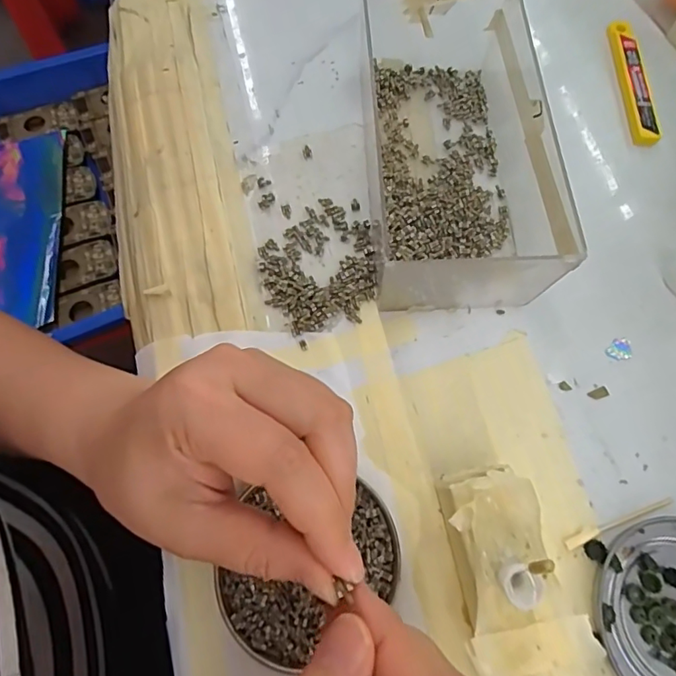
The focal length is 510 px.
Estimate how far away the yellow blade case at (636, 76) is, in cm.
34.6
